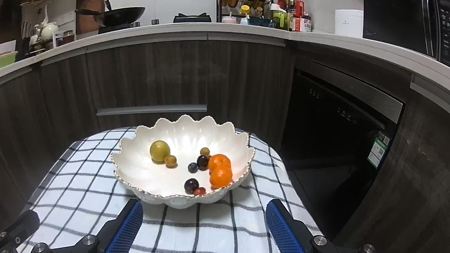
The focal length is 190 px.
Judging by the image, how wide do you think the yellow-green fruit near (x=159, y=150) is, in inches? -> 1.7
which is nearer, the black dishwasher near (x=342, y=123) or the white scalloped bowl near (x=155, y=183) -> white scalloped bowl
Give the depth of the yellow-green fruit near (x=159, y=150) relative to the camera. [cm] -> 41.2
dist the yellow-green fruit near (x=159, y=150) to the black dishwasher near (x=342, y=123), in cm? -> 52.7
